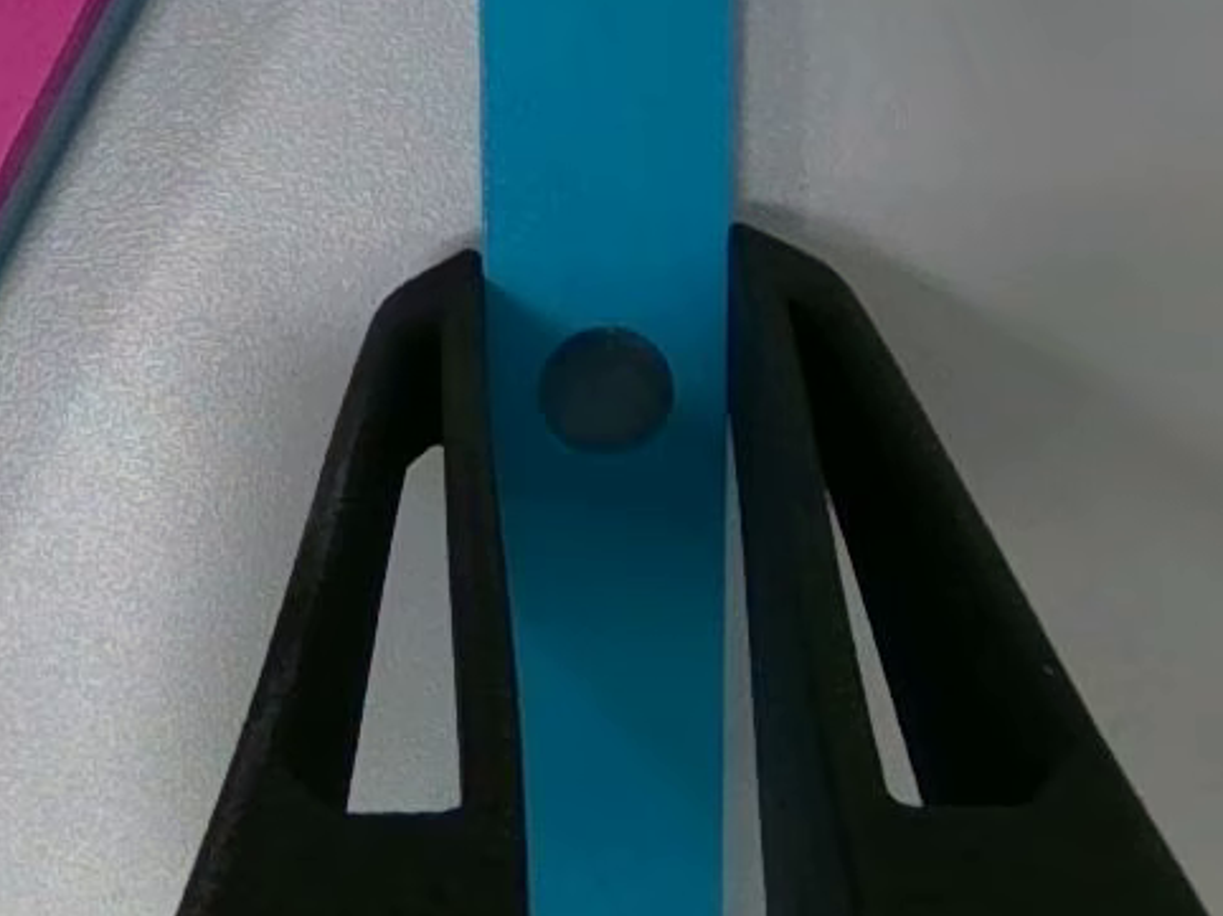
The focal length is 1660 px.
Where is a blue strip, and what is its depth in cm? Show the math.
Location: (605, 77)
Endpoints: (485, 317), (726, 317)
Apparent size = 726 − 485 = 241 px
Real size ≈ 1.8 cm
Distance from the camera = focal length × real size / apparent size = 1660 × 1.8 / 241 = 12.4 cm
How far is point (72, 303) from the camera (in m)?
0.128
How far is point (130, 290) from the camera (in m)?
0.128
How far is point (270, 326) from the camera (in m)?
0.128
